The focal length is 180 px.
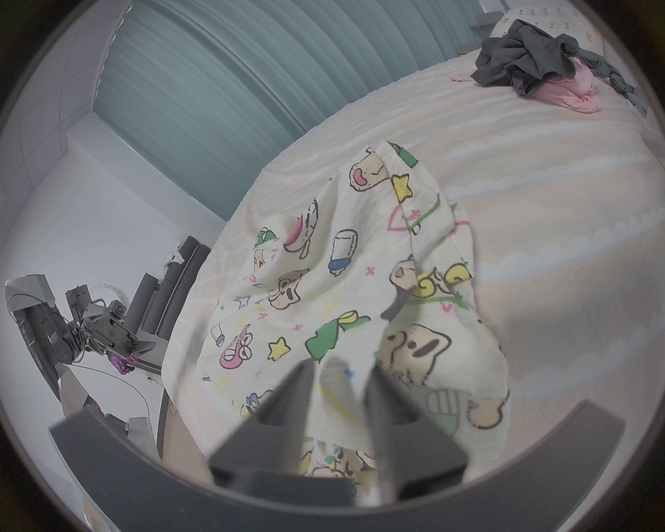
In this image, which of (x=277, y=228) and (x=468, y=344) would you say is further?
(x=277, y=228)

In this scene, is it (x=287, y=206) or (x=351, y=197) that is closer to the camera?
(x=351, y=197)

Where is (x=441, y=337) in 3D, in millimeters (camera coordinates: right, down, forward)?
(64, 41, 91)

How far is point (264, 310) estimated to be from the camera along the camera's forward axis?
0.171m

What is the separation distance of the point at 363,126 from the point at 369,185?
0.430m

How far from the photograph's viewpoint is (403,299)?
10.2 centimetres

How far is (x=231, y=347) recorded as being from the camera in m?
0.154

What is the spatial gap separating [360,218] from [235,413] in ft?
0.799

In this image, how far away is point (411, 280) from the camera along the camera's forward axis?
10.3cm

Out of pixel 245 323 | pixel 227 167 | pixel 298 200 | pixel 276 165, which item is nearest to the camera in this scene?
pixel 245 323

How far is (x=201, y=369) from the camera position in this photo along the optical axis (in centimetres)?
16.6

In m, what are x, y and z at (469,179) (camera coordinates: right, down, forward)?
(0.134, -0.085, 0.138)

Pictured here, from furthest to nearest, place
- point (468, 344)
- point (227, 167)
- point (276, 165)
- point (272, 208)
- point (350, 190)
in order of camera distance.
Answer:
point (227, 167) → point (276, 165) → point (272, 208) → point (350, 190) → point (468, 344)

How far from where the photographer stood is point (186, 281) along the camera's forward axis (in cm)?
166.7

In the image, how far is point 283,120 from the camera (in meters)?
1.164

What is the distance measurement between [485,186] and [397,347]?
0.160 m

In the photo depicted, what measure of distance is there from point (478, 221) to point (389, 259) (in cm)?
8.4

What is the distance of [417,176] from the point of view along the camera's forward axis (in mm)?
109

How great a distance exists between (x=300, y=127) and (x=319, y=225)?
5.104 feet

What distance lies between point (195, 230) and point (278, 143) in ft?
4.778

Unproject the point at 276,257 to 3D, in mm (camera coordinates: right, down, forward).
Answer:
(-43, -6, 134)

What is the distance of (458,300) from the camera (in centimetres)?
9.0
